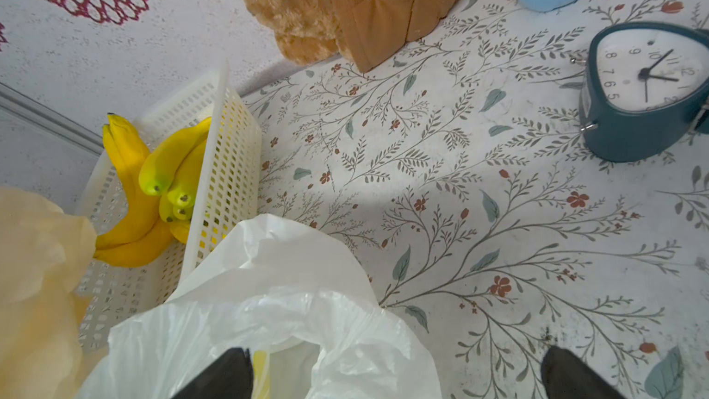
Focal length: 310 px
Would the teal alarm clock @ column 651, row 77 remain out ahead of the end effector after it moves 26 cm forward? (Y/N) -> N.
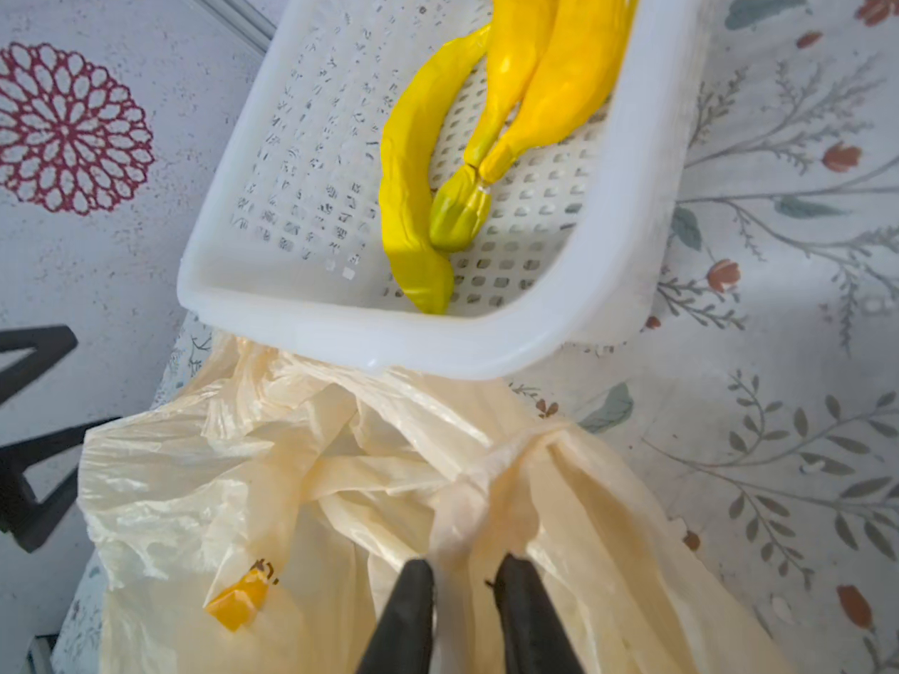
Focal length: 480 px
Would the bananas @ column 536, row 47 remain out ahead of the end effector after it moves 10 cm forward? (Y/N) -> Y.
